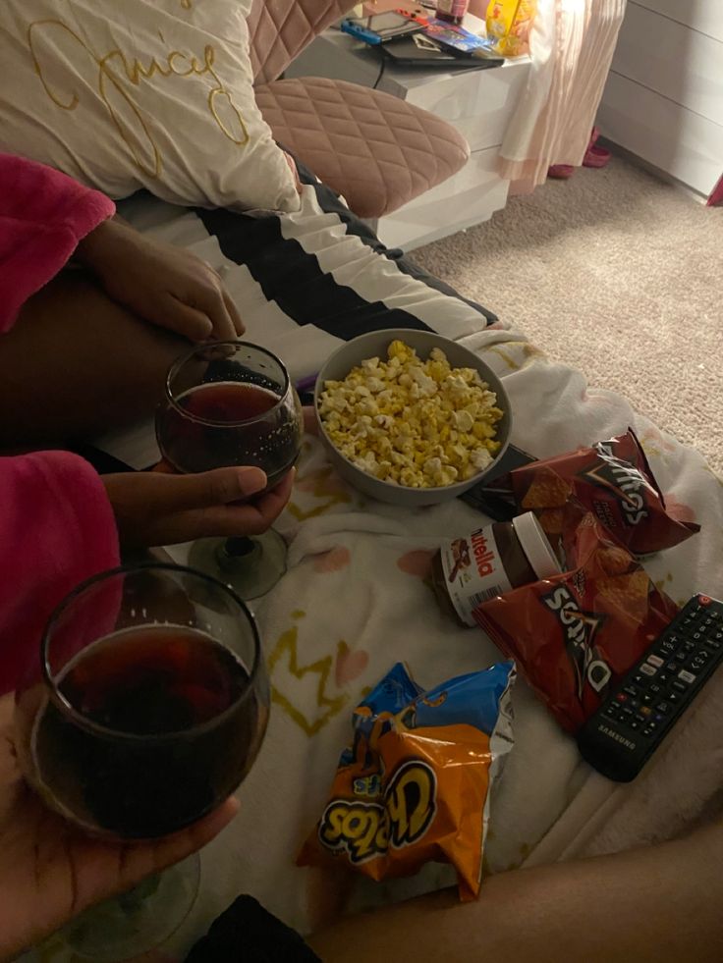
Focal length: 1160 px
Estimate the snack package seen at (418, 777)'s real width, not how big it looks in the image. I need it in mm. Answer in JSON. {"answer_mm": 97}
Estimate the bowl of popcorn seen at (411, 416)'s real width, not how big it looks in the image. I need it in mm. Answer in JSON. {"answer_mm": 155}
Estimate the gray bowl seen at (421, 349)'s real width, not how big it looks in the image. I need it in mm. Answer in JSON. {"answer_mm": 153}
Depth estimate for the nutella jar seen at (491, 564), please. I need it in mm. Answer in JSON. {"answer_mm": 814}
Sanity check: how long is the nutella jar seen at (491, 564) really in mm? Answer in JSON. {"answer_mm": 88}
